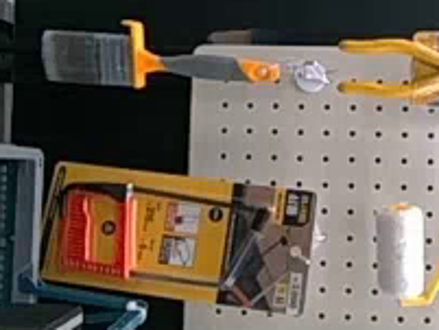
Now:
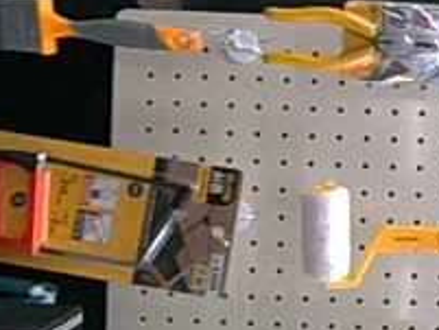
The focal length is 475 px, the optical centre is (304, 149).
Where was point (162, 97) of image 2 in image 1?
[236, 125]
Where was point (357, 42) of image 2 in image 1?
[426, 70]
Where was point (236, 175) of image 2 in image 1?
[310, 197]
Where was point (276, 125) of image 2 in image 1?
[343, 150]
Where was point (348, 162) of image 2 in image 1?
[413, 185]
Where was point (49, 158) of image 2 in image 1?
[135, 188]
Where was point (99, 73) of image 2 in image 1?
[178, 104]
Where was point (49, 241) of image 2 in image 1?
[137, 265]
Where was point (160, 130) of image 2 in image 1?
[234, 156]
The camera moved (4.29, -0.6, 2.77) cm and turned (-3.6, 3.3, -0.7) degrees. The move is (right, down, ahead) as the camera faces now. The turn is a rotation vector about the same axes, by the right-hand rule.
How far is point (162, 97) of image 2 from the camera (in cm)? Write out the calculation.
In image 1: (236, 125)
Lens distortion: small
Without the rotation = (236, 125) rotated by (3.6, -3.3, 0.7) degrees = (208, 94)
Parallax in x = 208 − 162 = 46 px
Pixels from centre = 208 − 304 = -96 px
Depth = (focal length × move right − pixels from centre × move ahead) ÷ parallax = (475 × 4.29 − (-96) × 2.77) ÷ 46 = (2037.75 − (-265.92)) ÷ 46 = 2303.67 ÷ 46 = 50.1 cm
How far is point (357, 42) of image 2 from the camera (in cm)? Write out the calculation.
In image 1: (426, 70)
Lens distortion: small
Without the rotation = (426, 70) rotated by (3.6, -3.3, 0.7) degrees = (400, 42)
Parallax in x = 400 − 357 = 43 px
Pixels from centre = 400 − 304 = 96 px
Depth = (focal length × move right − pixels from centre × move ahead) ÷ parallax = (475 × 4.29 − 96 × 2.77) ÷ 43 = (2037.75 − 265.92) ÷ 43 = 1771.83 ÷ 43 = 41.2 cm
